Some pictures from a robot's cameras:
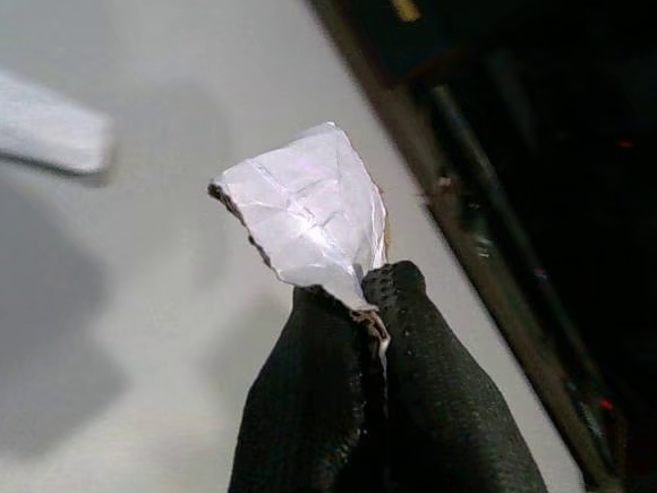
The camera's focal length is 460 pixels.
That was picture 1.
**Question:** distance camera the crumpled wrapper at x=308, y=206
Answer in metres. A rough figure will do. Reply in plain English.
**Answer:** About 0.09 metres.

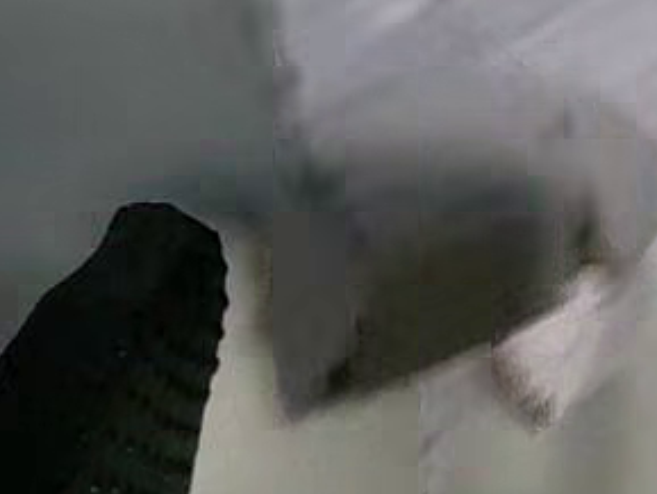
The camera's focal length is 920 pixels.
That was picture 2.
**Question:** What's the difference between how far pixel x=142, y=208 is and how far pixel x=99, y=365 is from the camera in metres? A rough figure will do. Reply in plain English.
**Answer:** 0.02 metres more distance.

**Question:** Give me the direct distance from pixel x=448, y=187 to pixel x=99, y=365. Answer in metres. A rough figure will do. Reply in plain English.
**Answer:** Best guess: 0.05 metres.

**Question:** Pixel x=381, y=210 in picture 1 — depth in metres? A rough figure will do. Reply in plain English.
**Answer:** Estimated at 0.12 metres.

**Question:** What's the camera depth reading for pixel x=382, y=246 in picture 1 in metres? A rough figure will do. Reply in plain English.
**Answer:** Roughly 0.11 metres from the viewpoint.

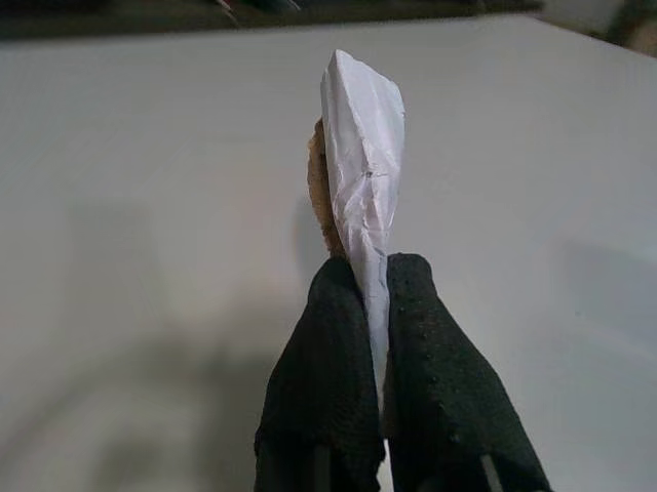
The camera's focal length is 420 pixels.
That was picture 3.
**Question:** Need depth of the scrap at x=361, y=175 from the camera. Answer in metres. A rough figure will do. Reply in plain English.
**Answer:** 0.09 metres from the camera.

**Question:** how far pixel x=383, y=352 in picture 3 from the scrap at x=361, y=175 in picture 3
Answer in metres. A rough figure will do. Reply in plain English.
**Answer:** 0.04 metres or so.

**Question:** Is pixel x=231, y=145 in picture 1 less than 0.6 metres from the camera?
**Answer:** yes

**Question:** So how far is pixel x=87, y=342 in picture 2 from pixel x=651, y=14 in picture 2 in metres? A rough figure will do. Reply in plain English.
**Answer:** Close to 0.09 metres.

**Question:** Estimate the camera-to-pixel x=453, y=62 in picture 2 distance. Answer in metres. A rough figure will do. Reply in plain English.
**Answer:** The depth is 0.10 metres.

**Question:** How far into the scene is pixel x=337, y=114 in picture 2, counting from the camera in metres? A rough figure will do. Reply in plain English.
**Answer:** Close to 0.10 metres.

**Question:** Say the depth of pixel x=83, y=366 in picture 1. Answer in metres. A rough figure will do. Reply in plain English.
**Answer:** 0.17 metres, roughly.

